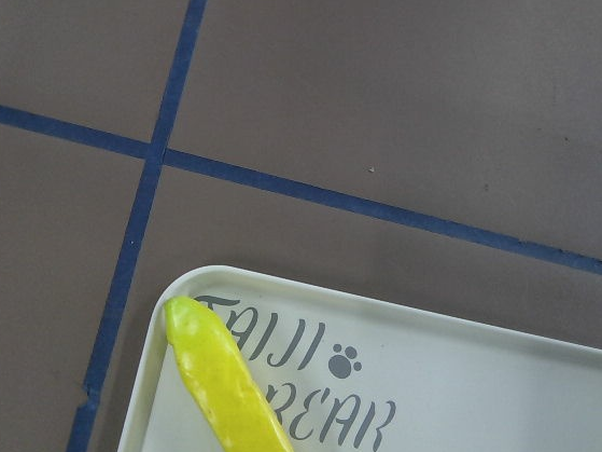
> Where along the depth axis is point (375, 132), counting from the camera? Answer in millimeters. Return JSON.
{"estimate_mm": 315}
> How far does point (4, 140) sit from point (375, 132)? Answer in millimeters. Return JSON.
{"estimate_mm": 213}
> Point (19, 296) from point (283, 397), distance? Answer in millimeters. Return JSON.
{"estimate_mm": 151}
> Distance of point (4, 140) from the lens? Answer in millimeters. Return JSON.
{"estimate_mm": 269}
